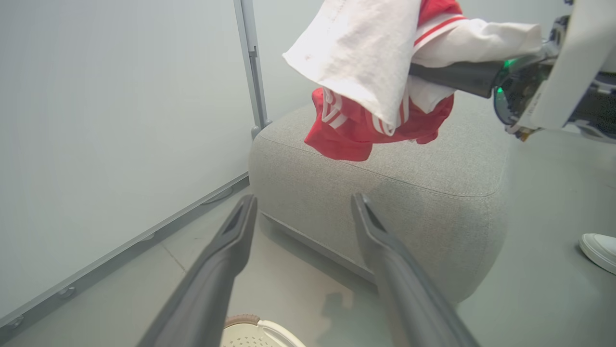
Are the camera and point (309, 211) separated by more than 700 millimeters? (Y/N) N
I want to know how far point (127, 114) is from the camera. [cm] Approximately 54.1 centimeters.
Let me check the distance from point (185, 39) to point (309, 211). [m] About 0.537 meters.
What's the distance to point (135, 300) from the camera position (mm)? I'd estimate 551 millimeters.
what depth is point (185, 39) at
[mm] It's about 591 millimeters away.
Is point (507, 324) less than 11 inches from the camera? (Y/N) N
